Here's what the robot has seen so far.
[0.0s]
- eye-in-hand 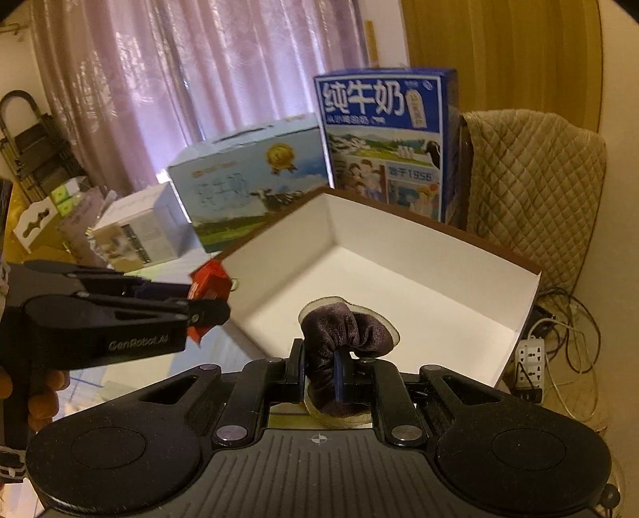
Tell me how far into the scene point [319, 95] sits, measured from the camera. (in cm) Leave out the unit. 44.9
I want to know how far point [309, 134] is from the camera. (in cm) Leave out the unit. 44.2
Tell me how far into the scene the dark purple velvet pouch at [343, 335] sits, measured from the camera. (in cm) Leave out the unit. 12.9
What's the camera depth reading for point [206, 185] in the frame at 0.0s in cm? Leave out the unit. 48.6
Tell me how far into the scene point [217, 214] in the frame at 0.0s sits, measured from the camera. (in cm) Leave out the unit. 52.8
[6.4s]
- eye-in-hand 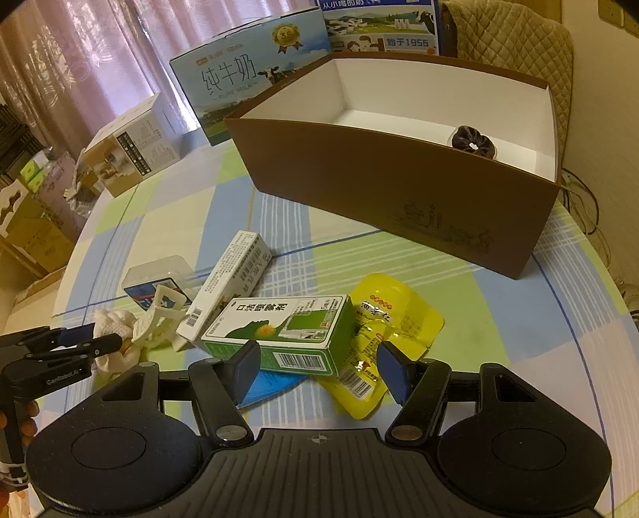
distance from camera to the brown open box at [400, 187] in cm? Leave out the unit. 24.4
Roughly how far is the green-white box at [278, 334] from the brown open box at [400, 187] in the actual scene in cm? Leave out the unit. 15.8
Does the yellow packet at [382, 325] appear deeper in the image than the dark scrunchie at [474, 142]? Nope.
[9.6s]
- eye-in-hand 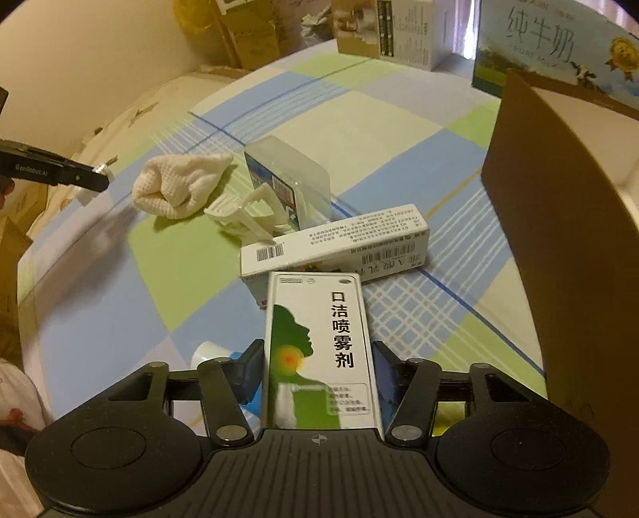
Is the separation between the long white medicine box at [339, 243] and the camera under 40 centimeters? Yep.
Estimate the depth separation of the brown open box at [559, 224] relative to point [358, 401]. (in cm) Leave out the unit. 2.1
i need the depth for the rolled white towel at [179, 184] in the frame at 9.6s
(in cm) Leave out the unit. 24.8
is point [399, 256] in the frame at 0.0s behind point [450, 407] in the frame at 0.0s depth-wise Yep.
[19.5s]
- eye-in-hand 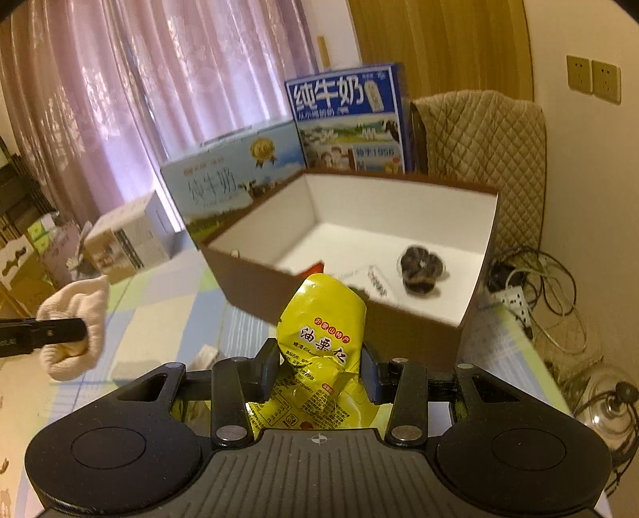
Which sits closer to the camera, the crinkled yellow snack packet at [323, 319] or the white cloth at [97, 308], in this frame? crinkled yellow snack packet
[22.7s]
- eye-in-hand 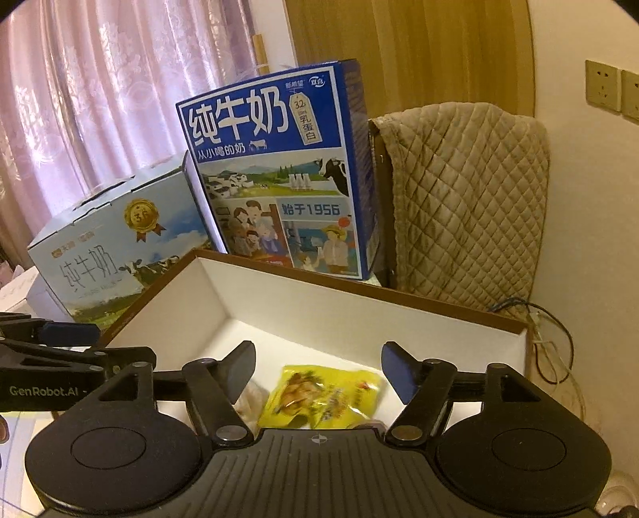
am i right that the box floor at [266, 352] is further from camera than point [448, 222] Nope.
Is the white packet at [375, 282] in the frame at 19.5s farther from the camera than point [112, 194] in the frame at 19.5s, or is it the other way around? point [112, 194] in the frame at 19.5s
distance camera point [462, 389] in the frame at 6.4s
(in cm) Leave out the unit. 8.2
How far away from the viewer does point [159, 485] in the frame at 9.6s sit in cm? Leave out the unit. 3.7
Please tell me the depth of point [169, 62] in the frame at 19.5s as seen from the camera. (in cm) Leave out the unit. 103.8
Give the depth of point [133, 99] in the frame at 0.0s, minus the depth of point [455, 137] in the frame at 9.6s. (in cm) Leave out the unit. 86.4
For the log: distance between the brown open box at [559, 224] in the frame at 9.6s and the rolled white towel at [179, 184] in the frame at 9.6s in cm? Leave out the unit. 30.3
